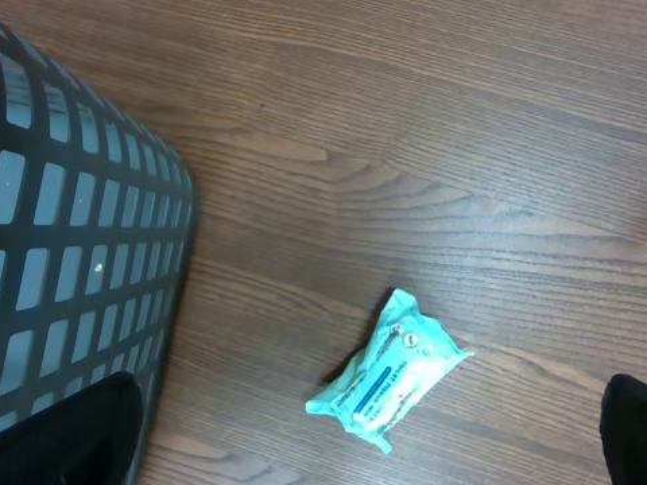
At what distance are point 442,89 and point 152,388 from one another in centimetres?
35.7

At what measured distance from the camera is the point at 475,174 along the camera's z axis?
0.372 meters

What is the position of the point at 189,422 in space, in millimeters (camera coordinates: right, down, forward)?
(-121, 164, 410)

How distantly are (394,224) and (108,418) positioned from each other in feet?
1.047

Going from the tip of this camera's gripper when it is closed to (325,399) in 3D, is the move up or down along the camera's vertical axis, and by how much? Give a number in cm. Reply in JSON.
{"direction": "down", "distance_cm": 9.4}

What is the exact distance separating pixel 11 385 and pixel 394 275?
26.9 centimetres

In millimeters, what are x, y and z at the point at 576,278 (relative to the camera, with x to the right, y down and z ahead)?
(220, 31, 360)

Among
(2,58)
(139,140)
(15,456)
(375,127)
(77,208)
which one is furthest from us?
(375,127)

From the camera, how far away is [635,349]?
0.352 metres

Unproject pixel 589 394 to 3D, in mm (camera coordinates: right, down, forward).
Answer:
(232, 132, 358)

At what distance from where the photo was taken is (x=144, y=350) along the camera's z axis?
345 mm

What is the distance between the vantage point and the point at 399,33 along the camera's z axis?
0.382 m

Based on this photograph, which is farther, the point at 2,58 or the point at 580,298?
the point at 580,298

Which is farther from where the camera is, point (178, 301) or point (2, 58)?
point (178, 301)

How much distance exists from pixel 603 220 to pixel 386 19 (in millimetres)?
259

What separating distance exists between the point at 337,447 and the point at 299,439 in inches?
1.37

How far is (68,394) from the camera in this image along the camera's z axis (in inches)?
10.04

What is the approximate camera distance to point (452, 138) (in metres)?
0.375

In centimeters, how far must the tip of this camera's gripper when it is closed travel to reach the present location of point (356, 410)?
27.0

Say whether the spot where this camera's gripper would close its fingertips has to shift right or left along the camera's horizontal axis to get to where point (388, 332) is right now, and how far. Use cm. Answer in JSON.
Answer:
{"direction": "right", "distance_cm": 4.5}

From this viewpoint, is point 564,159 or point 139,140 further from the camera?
point 564,159

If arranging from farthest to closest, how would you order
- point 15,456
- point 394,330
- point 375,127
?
1. point 375,127
2. point 394,330
3. point 15,456

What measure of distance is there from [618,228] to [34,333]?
0.417m

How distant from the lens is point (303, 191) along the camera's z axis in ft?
1.293

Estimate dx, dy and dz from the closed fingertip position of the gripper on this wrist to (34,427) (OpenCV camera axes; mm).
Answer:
(-53, -5, -23)

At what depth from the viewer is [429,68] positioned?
378mm

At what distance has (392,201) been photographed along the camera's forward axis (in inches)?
15.07
